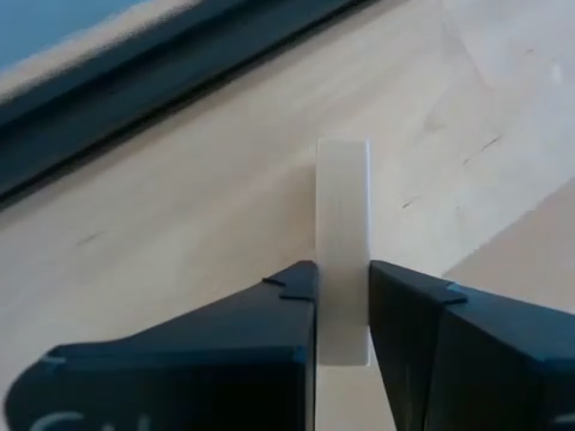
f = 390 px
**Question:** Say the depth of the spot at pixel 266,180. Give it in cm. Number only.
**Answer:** 13.6

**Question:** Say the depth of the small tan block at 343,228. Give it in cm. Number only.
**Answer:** 10.4

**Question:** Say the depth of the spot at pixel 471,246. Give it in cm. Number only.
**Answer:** 14.6

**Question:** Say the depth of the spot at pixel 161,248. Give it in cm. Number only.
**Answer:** 13.0

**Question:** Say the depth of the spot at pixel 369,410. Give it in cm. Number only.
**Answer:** 13.6

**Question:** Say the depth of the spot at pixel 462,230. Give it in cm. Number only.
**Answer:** 14.6

